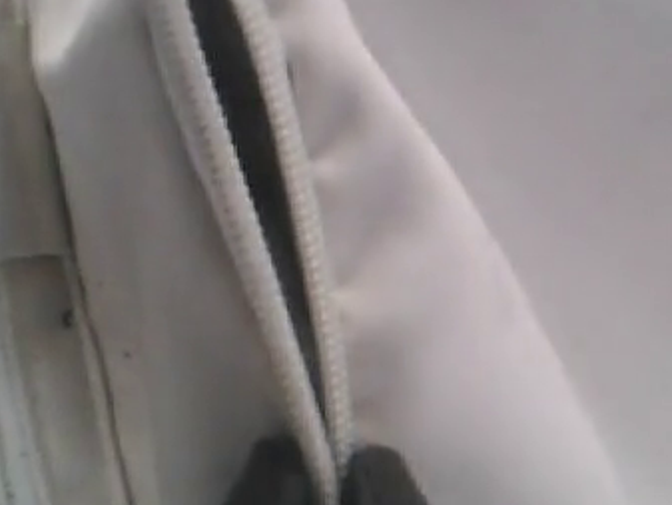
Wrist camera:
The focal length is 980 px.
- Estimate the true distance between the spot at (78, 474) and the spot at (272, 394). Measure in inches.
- 1.6 inches
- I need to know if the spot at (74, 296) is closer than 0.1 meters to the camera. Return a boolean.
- False
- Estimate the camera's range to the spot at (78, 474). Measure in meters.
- 0.136 meters
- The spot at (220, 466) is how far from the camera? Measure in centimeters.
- 11.7 centimeters
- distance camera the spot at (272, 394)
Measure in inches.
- 4.4 inches
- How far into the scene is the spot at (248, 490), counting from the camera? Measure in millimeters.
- 102 millimeters
